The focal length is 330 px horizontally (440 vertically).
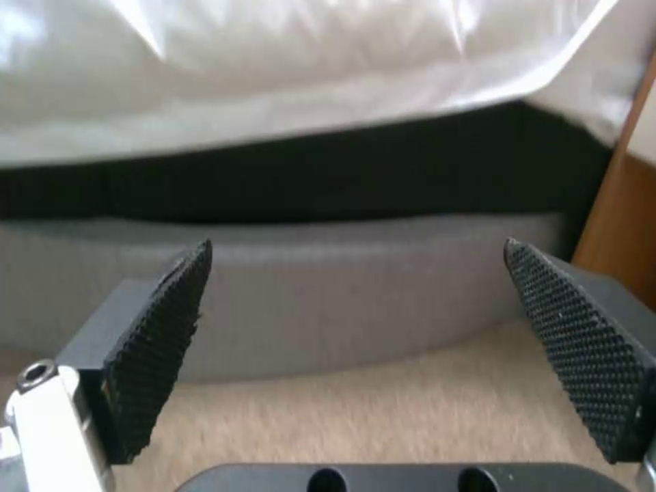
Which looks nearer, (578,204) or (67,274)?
(67,274)

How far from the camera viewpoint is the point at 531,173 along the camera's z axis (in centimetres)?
47.0

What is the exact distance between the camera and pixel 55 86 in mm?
304

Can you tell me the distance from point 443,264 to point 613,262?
30.4cm

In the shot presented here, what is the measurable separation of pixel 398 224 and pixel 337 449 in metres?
0.257

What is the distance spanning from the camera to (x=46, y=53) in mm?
296

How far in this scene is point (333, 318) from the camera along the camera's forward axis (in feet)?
1.634

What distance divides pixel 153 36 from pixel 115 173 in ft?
0.483

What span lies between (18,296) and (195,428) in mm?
272

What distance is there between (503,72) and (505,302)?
0.353 m

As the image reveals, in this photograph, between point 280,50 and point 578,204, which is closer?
point 280,50

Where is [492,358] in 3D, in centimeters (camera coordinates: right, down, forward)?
(28.4, 14.8, 56.9)

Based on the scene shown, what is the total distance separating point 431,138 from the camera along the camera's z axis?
1.312 feet

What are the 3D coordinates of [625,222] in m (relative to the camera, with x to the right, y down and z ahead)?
(0.463, -0.026, 0.508)

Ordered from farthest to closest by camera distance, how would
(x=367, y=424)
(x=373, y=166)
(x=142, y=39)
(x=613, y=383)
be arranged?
(x=367, y=424) > (x=373, y=166) > (x=142, y=39) > (x=613, y=383)

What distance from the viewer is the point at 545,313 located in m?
0.097

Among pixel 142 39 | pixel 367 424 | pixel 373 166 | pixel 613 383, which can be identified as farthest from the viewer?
pixel 367 424

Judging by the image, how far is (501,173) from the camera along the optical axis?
1.499 ft

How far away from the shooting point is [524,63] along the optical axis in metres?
0.331

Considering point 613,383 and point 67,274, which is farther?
point 67,274

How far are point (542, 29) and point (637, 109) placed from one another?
235 mm

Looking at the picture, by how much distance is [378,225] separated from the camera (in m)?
0.461

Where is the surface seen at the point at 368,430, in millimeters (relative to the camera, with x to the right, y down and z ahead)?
(59, 206, 485)
